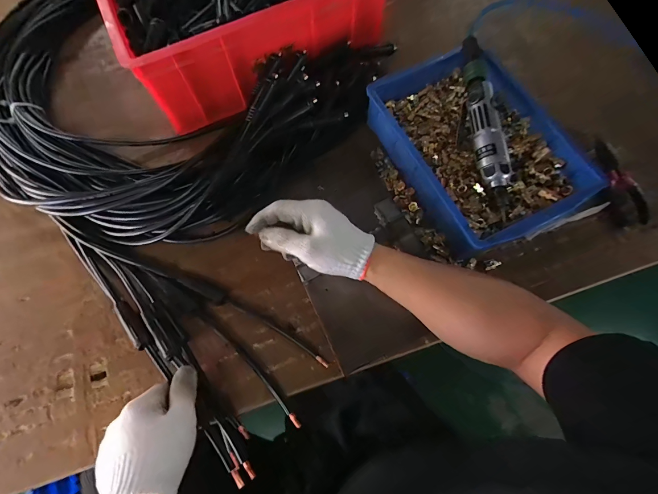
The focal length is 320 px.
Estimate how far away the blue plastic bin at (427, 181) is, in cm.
46.4
